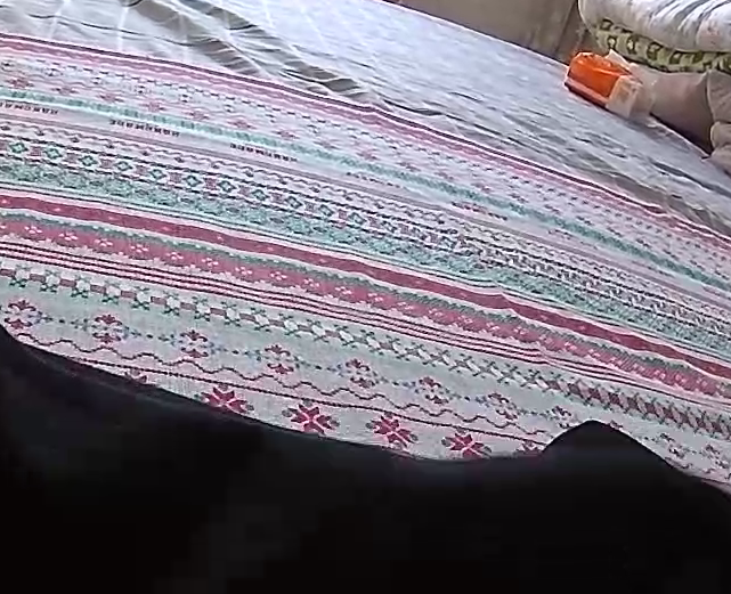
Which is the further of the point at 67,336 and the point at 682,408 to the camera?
the point at 682,408

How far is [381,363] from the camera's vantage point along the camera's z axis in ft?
1.055

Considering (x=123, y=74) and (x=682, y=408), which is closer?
(x=682, y=408)

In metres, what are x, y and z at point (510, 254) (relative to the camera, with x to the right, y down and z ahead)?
(0.085, -0.026, 0.496)

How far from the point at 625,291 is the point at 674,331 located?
4.6cm

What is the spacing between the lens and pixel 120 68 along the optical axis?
22.75 inches

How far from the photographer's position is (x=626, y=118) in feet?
4.294

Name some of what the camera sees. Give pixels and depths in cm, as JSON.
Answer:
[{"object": "bed", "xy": [341, 213], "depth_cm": 45.7}, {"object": "folded quilt", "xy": [717, 19], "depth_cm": 126.3}, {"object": "striped pink-and-teal cover", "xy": [285, 260], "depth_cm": 37.4}]

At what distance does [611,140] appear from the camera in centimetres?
104.7

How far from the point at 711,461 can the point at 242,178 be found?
27.6 centimetres

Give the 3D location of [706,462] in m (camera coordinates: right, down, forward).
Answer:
(0.154, 0.066, 0.354)

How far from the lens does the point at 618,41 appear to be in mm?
1630

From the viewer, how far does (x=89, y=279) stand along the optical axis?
0.996 ft

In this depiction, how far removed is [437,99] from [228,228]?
493 millimetres

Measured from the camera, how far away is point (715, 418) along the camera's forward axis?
0.397 meters

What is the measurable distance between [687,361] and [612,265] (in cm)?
12.2

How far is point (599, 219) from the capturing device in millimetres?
649

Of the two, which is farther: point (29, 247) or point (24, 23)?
point (24, 23)
